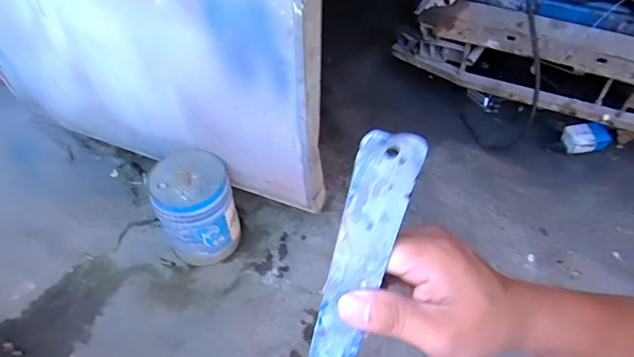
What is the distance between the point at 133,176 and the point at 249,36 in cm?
113.2

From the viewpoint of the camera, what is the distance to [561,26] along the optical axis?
1545mm

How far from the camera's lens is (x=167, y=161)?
144.6 cm

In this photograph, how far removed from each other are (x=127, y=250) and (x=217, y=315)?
489 millimetres

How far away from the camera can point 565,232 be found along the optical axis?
1682mm

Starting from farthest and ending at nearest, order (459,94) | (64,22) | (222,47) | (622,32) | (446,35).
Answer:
(459,94) → (446,35) → (622,32) → (64,22) → (222,47)

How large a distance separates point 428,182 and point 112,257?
1.346m

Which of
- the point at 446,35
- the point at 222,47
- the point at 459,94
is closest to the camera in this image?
the point at 222,47

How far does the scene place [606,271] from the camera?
1577 mm

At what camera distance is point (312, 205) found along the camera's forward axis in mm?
1490

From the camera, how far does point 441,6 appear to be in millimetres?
1685

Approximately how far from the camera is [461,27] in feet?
5.576

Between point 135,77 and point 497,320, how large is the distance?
140.1cm

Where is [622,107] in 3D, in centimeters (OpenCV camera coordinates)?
(121.0, -27.9, 165.9)

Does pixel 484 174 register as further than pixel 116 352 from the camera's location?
Yes

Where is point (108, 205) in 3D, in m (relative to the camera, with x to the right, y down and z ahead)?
(-0.875, 0.111, 1.758)

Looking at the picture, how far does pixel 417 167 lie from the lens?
20.2 cm

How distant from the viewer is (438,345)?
0.227 metres

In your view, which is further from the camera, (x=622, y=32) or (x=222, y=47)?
(x=622, y=32)

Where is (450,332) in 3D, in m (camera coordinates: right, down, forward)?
(0.072, 0.082, 0.225)

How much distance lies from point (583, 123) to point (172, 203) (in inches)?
71.04

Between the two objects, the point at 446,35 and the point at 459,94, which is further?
the point at 459,94

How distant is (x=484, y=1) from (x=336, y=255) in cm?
169.0
